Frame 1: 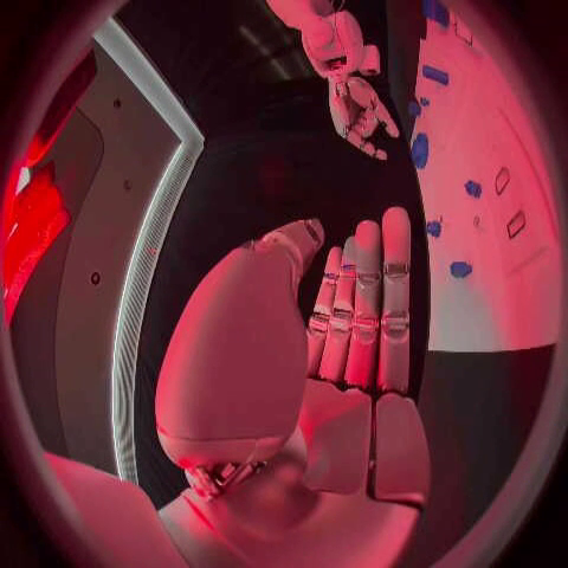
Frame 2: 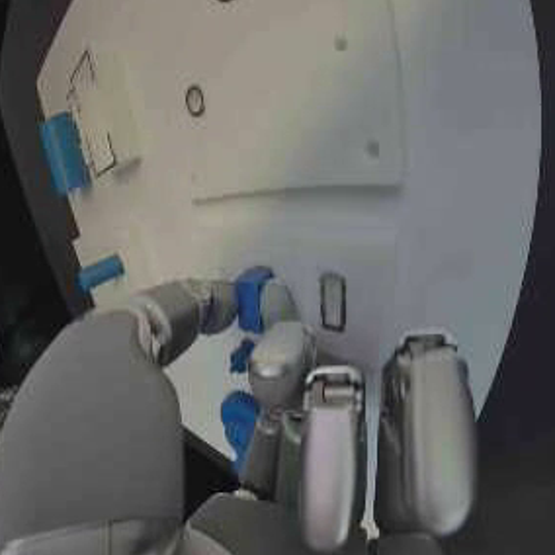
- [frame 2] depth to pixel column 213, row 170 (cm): 12
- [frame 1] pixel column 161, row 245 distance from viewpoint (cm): 89
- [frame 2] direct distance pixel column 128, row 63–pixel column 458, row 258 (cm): 17
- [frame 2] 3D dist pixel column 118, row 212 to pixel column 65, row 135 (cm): 7
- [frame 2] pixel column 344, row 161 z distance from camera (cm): 9
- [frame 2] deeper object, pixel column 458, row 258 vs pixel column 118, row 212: pixel column 118, row 212
